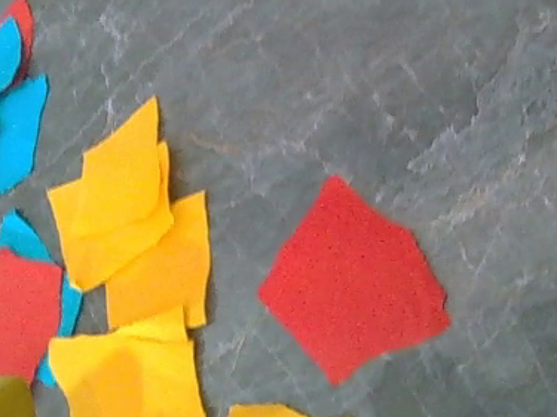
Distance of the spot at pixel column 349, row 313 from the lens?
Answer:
Approximately 195 millimeters.
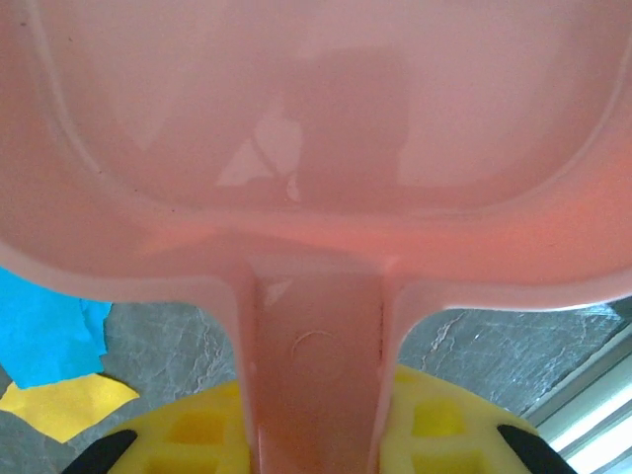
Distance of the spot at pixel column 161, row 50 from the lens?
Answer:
Approximately 78 millimeters.
